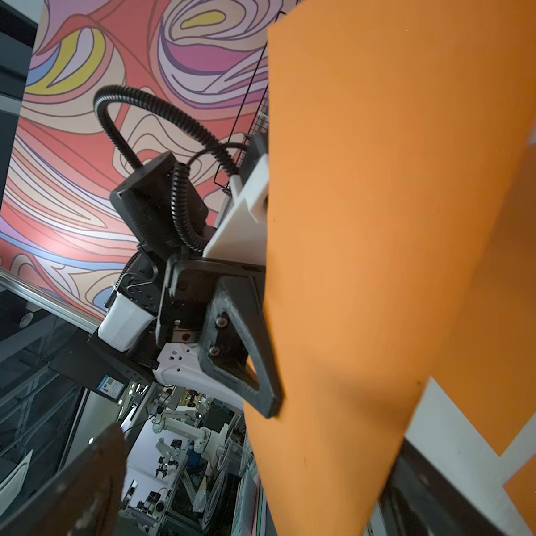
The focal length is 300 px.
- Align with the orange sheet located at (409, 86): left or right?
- That's right.
